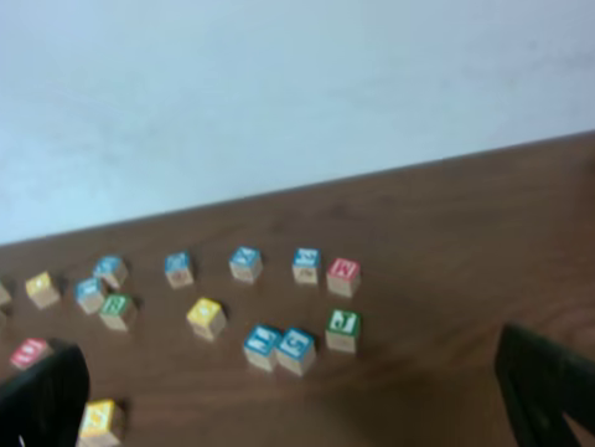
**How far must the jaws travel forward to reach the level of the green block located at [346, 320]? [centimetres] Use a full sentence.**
Along where the gripper points, the separation between its tips and the green block located at [346, 320] is 26.4 cm.

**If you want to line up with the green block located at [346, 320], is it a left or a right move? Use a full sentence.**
To bring the tool in line with the green block located at [346, 320], nudge it right.

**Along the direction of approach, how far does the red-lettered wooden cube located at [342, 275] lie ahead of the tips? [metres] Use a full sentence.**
In the pointing direction, the distance still to close between the jaws and the red-lettered wooden cube located at [342, 275] is 0.326 m.

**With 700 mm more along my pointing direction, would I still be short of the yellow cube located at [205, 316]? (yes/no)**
No.

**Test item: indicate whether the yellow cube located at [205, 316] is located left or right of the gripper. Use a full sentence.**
From the hand's current position, the yellow cube located at [205, 316] is to the left.

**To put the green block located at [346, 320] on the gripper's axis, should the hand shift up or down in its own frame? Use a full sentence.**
For pointing at the green block located at [346, 320], the required vertical shift in the end effector's frame is down.

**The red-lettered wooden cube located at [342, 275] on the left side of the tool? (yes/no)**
No.

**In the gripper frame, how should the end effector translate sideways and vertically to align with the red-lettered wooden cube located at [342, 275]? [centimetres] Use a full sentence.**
To center the red-lettered wooden cube located at [342, 275] on the tool axis, the gripper moves 7.0 cm right and 17.8 cm down.

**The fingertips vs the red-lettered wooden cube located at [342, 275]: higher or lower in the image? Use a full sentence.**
The fingertips are lower in the image.

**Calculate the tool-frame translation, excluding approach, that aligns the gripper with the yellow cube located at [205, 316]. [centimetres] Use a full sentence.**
In the gripper frame, pointing the fingers straight at the yellow cube located at [205, 316] calls for a shift of 8.6 cm left and 21.2 cm down.

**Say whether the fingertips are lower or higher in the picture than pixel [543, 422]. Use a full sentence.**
The fingertips are higher in the picture.

